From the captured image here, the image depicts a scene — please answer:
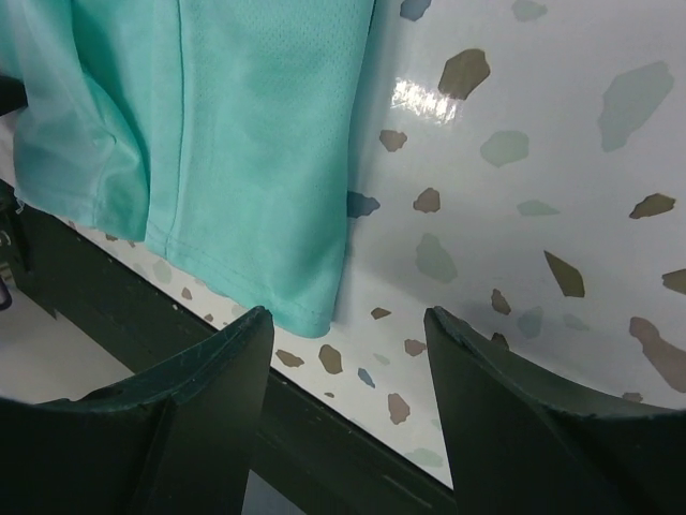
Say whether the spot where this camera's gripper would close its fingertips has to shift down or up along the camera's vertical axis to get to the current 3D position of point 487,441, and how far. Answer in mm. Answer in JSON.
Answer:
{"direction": "down", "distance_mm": 17}

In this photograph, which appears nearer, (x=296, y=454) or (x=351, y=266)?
(x=351, y=266)

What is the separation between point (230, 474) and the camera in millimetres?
98

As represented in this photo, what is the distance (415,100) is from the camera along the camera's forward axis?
0.441 feet

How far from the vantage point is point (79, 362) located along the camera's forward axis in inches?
16.33

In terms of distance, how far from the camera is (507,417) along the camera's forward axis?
72mm

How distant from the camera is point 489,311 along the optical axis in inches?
6.06

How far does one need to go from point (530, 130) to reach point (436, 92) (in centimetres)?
3.0

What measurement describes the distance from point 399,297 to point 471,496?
0.290ft

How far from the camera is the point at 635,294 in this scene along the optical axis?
125 millimetres

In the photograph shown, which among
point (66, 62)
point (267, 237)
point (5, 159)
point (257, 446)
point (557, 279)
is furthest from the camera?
point (5, 159)

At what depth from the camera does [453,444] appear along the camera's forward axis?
0.361ft

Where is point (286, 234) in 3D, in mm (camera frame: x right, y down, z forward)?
(-26, -12, 166)

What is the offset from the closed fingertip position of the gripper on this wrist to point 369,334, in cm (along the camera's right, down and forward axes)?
(0.9, 1.4, 4.3)

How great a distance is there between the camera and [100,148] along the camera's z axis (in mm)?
221

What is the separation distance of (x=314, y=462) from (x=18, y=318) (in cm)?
41.0

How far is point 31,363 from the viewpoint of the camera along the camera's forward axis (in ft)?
1.71

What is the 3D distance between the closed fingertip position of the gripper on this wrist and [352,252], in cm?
3.5

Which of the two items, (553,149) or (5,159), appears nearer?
(553,149)

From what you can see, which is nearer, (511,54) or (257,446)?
(511,54)

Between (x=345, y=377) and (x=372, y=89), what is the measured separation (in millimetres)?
138

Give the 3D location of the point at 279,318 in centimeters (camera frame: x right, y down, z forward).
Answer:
(-3.4, 2.5, 19.7)

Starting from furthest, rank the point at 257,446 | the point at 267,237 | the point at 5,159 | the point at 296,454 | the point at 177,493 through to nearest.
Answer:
the point at 5,159, the point at 257,446, the point at 296,454, the point at 267,237, the point at 177,493

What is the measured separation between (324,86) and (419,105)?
0.03 metres

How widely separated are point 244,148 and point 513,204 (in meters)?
0.10

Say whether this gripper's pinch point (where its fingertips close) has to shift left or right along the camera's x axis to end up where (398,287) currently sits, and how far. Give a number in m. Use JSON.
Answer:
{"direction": "right", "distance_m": 0.020}

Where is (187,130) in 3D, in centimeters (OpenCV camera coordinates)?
(-7.0, -5.7, 17.9)
